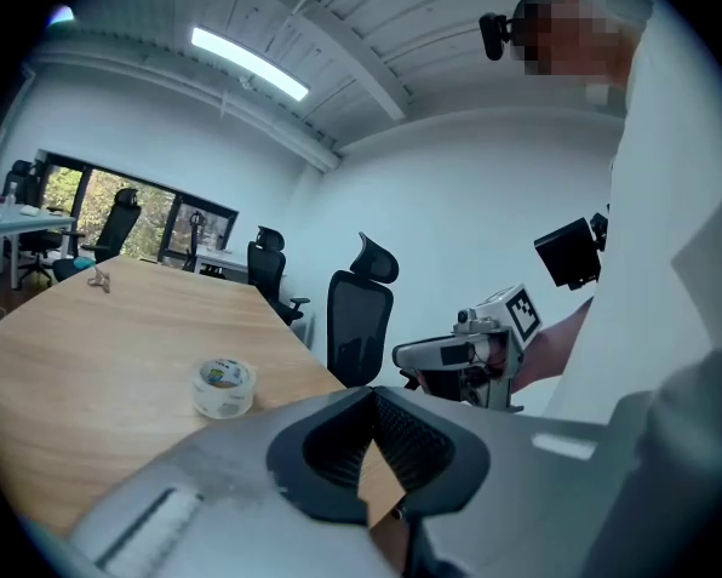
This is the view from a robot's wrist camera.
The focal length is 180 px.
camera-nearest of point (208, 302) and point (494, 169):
point (208, 302)
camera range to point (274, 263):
1348 millimetres
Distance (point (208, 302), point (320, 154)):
2286 millimetres
